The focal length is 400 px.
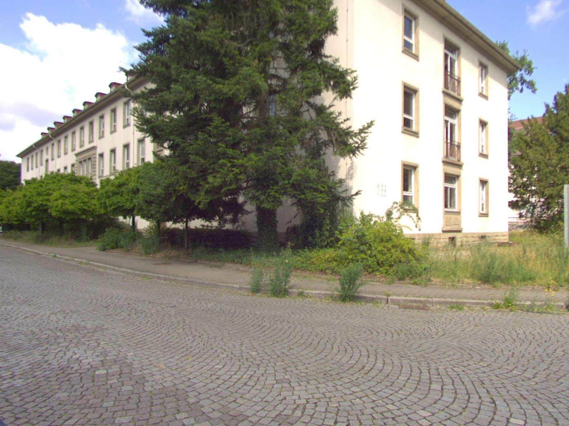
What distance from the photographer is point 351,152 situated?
12.3m

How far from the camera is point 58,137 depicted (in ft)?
158

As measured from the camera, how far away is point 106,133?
3587cm

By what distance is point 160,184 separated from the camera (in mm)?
12611

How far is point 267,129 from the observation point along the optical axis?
12.2 m

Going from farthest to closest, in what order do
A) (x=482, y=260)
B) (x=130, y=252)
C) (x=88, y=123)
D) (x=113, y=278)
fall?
(x=88, y=123) > (x=130, y=252) > (x=113, y=278) > (x=482, y=260)

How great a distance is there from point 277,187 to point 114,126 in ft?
91.8

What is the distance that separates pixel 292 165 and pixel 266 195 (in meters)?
1.50

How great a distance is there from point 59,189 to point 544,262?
96.9ft

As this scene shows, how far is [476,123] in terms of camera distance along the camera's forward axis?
75.6 feet

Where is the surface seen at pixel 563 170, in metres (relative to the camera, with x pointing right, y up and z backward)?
(19.77, 2.94, -27.67)

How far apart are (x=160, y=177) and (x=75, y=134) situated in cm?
3405

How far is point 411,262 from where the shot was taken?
1036cm

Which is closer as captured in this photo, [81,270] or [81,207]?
[81,270]

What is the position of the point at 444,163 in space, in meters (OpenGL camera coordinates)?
(8.21, 2.49, -20.17)

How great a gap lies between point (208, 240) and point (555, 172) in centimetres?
2385

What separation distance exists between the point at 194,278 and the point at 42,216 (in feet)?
73.4

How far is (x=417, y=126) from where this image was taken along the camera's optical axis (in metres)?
18.4

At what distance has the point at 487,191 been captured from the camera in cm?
2405

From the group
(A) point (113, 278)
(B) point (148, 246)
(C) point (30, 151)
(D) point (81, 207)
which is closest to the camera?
(A) point (113, 278)

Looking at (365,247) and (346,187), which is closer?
(365,247)

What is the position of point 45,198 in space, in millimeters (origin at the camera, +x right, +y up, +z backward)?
(-16462, 977, -28079)
